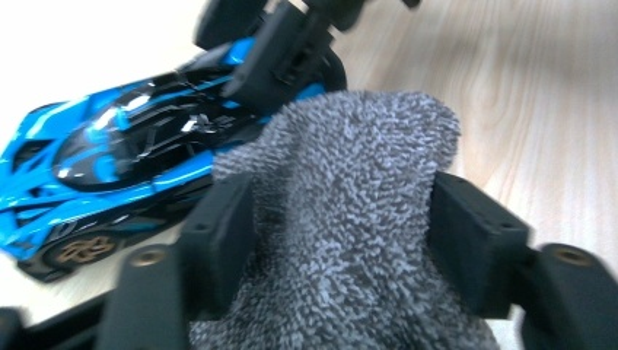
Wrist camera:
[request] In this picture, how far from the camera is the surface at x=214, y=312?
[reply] 6.6 cm
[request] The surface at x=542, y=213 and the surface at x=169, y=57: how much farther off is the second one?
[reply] 4.8 cm
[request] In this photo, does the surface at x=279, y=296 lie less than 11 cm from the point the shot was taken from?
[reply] yes
